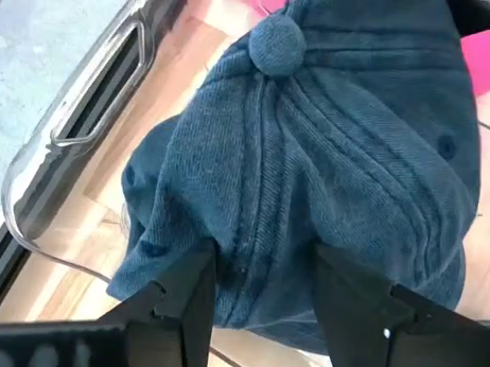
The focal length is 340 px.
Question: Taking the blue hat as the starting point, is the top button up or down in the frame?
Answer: Up

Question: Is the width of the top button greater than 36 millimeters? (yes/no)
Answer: No

